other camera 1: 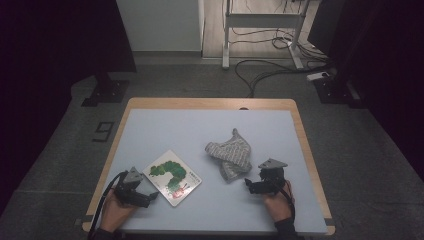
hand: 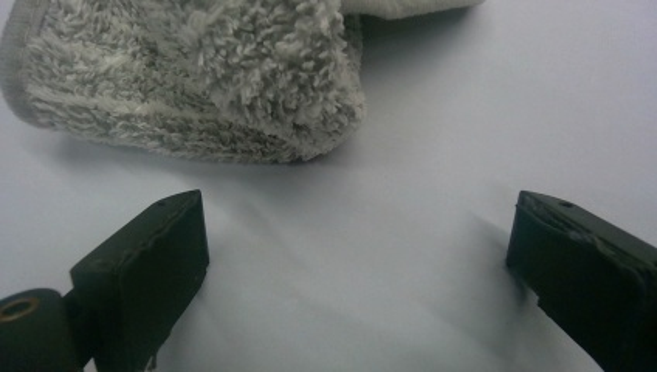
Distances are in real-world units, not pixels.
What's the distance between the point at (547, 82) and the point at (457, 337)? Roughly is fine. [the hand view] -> 11 cm.
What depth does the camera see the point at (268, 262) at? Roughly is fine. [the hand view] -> 10 cm.
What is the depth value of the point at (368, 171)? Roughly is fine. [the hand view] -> 11 cm.
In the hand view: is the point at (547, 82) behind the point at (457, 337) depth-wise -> Yes.
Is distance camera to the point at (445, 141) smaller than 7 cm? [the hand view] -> No.
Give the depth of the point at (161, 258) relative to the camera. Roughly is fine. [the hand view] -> 7 cm.
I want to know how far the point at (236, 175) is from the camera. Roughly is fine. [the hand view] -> 11 cm.
